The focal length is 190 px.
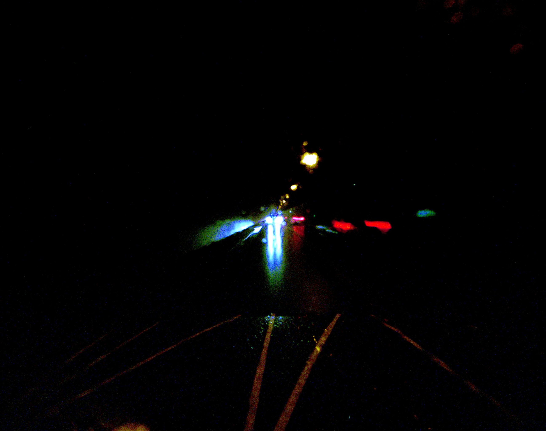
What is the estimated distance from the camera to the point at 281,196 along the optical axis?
34685mm

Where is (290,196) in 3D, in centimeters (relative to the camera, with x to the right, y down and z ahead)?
(315, -403, 3634)

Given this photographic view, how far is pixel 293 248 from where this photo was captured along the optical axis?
9.64 meters

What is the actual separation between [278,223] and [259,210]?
646 cm

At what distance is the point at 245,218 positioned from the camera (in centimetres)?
2198

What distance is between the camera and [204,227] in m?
9.28

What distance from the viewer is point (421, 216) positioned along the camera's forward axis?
915cm

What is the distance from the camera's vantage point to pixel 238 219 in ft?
57.9

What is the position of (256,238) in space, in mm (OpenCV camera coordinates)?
(-1354, 1576, 14472)

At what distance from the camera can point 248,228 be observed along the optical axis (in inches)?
900

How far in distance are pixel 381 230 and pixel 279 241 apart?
6.73 m

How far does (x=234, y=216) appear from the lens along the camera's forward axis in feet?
53.8

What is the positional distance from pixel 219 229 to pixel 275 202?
1611 inches

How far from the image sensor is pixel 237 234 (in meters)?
15.8

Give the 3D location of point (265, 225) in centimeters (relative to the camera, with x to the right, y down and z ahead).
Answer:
(-149, 130, 3324)
